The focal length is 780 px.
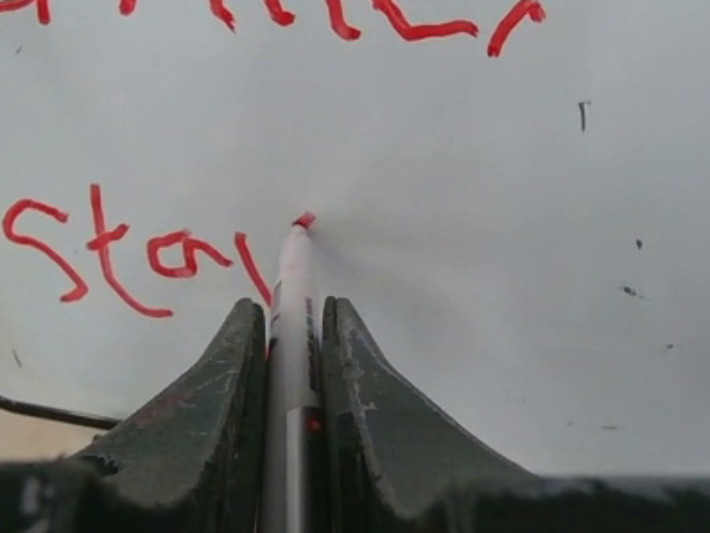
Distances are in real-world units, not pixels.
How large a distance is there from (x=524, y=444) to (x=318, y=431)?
0.14 m

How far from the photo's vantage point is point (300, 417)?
109 mm

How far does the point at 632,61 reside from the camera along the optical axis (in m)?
0.16

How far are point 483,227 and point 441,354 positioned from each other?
0.04 metres

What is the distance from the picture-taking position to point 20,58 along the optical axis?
18.9cm

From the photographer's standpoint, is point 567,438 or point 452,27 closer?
point 452,27

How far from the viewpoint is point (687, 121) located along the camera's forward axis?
0.17 metres

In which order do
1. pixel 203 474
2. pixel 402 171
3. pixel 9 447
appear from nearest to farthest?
pixel 203 474, pixel 402 171, pixel 9 447

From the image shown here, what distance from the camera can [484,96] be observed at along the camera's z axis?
17.1 centimetres

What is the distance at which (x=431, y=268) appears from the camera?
0.20 meters

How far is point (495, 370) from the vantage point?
21.5 cm

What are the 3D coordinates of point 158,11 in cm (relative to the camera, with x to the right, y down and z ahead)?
(-4.6, -5.9, 17.4)

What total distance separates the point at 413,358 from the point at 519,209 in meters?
0.06

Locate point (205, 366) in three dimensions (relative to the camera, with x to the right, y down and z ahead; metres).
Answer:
(-0.020, 0.013, 0.104)

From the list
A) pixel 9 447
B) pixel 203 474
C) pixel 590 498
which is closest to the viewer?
pixel 590 498

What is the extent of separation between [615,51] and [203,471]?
0.13 m

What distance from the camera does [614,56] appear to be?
0.525 ft

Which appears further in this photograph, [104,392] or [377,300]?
[104,392]

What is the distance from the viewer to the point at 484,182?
183mm

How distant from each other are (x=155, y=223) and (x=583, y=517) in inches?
7.45

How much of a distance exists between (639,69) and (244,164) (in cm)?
9.4

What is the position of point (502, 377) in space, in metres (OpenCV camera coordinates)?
(0.040, 0.030, 0.216)

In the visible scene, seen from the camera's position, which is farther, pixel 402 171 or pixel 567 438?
pixel 567 438
